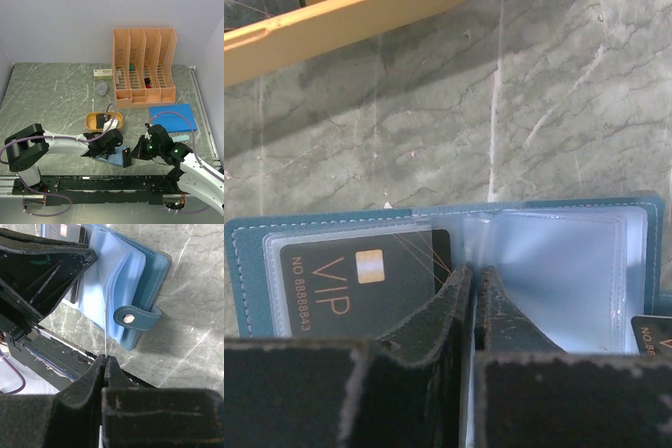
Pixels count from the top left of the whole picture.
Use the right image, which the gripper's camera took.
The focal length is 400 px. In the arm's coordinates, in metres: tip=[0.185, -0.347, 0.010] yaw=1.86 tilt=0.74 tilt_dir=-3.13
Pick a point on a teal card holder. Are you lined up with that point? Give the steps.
Teal card holder: pixel (249, 280)
Where the gripper would land, going straight down: (475, 269)
Error right in the picture: about -0.078 m
Error up in the picture: about 0.002 m
Picture right, in the arm's axes = (cos(yaw), sin(yaw)) = (cos(1.86), sin(1.86)) = (-0.285, 0.958)
Picture up, in the arm's axes = (-sin(yaw), cos(yaw)) = (-0.958, -0.285)
Move = error right * picture right + error up * picture up = -0.078 * (-0.285, 0.958) + 0.002 * (-0.958, -0.285) = (0.020, -0.075) m
Goal = tip + move = (0.185, -0.347) + (0.020, -0.075) = (0.205, -0.422) m
Distance to move = sqrt(0.020^2 + (-0.075)^2) = 0.078 m
Lined up (within 0.02 m)? 0.078 >= 0.02, so no
